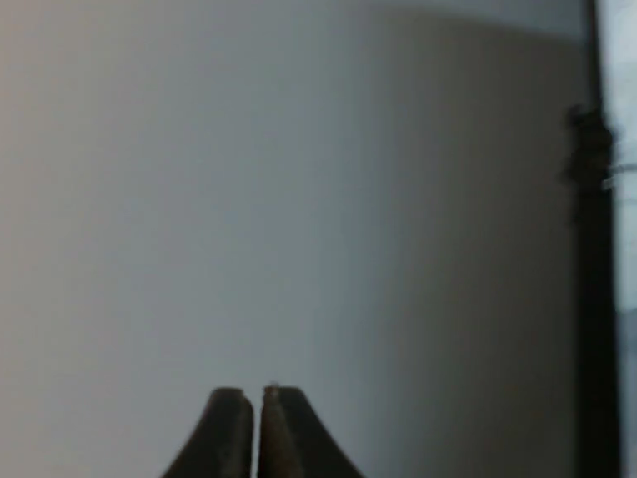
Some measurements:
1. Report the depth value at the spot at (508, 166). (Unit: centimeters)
104.6cm
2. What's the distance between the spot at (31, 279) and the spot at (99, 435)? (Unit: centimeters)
14.8cm
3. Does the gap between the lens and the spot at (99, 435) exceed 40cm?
yes
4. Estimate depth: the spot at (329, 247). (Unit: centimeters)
81.4cm
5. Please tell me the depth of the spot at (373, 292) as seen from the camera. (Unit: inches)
34.3in
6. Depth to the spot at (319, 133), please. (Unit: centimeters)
79.7cm
